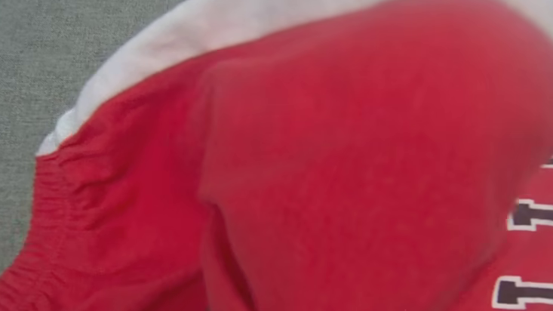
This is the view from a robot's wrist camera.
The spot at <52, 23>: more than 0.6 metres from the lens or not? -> No.
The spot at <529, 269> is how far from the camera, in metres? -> Roughly 0.158 metres.
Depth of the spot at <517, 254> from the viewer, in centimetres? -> Roughly 15.9 centimetres.
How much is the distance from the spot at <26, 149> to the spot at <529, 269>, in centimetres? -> Roughly 24.8 centimetres.
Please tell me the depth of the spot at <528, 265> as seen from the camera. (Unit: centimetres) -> Roughly 15.9 centimetres.
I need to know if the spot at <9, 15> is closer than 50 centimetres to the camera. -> Yes.
